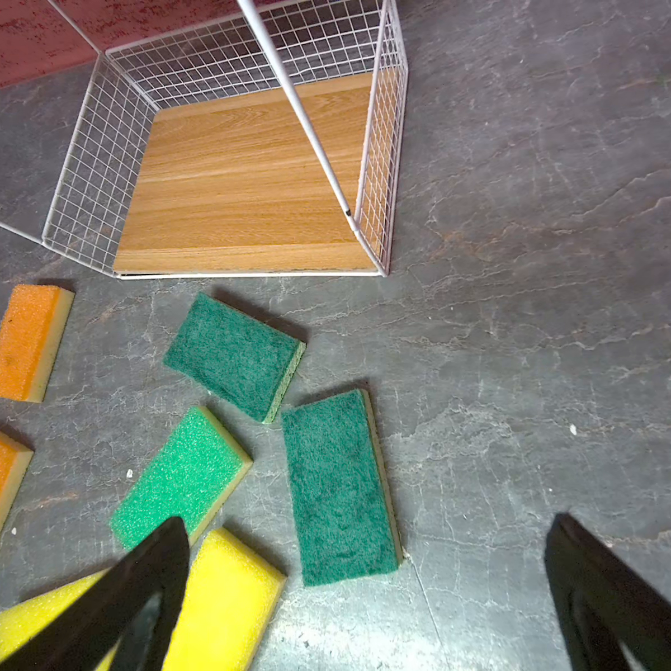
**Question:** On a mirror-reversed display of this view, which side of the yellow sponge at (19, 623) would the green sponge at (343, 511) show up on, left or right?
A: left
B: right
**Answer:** A

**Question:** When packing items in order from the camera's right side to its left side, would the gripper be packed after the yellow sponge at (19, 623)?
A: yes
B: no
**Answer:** B

